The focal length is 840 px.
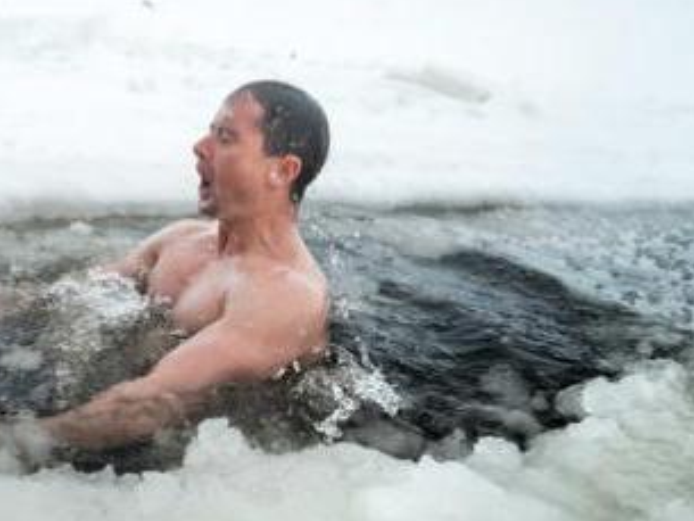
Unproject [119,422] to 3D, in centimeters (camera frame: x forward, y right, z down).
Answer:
(232, -65, 46)

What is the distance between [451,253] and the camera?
4.45 meters

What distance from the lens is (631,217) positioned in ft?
18.7

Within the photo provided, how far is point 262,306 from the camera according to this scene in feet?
8.94

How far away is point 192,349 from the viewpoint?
2.53 m

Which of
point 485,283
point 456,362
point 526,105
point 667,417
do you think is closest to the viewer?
point 667,417

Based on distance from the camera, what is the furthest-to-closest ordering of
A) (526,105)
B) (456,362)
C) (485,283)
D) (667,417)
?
1. (526,105)
2. (485,283)
3. (456,362)
4. (667,417)

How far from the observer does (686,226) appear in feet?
18.5

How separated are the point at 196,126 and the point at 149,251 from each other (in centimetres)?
297

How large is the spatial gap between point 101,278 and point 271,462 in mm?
1567

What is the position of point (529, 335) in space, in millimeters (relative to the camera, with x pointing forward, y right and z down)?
(3467, 743, 314)

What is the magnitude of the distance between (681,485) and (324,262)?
2.25 meters

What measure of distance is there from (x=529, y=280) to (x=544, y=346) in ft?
2.62

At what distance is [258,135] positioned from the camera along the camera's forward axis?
10.1 feet

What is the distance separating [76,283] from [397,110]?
5674 millimetres

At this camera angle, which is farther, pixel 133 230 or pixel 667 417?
pixel 133 230

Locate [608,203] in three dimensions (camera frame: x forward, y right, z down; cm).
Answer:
(594, 179, -37)

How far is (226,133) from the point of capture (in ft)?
10.1

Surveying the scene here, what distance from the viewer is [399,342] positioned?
3296 millimetres

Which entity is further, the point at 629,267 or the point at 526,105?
the point at 526,105

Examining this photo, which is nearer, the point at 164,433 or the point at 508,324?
the point at 164,433

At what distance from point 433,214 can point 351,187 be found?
53cm

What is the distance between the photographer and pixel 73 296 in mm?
3174
